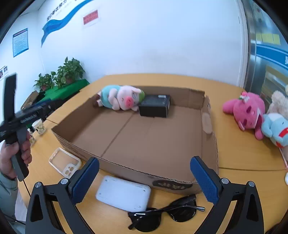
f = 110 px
The camera sees the white rounded case at <123, 195> at a depth of 182 millimetres.
The estimated depth of the black box at <155, 105> from the camera is 360 millimetres.
Checking the wooden table at <234, 144> against the plush pig at <120, 97>, the one with less depth is the wooden table.
The depth gap between the point at <207, 171> and the farther point at <73, 132> is 275 millimetres.
Straight-line distance, the point at <112, 203> to the white rounded case at <123, 195>: 29 millimetres.
The z-distance from the camera to the point at <112, 203> is 171 millimetres.
